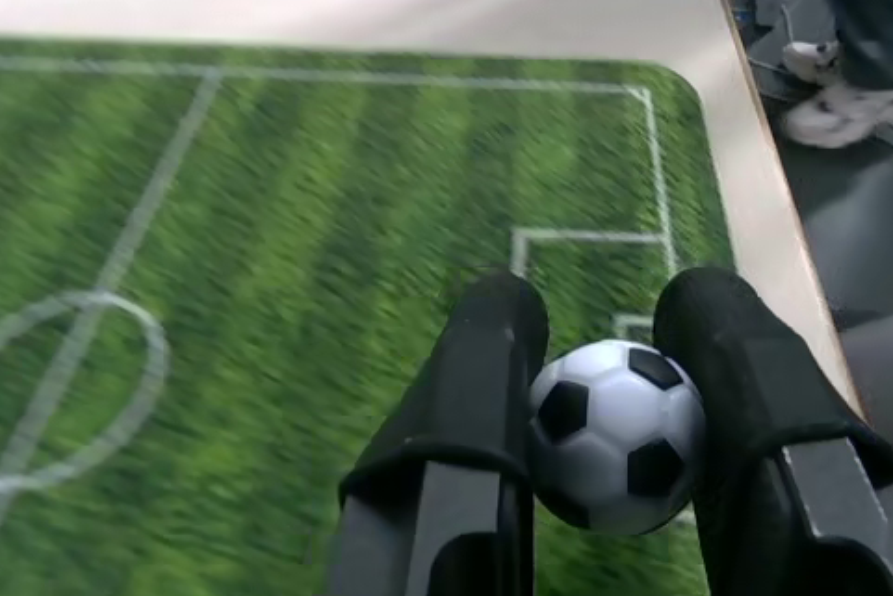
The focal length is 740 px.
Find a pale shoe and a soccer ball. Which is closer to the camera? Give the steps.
Pale shoe: pixel (854, 103), depth: about 128.2 cm
Soccer ball: pixel (615, 431), depth: about 7.6 cm
Depths: 7.6 < 128.2
Closer to the camera: soccer ball
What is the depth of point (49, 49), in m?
0.197
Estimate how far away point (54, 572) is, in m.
0.107
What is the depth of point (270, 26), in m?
0.206
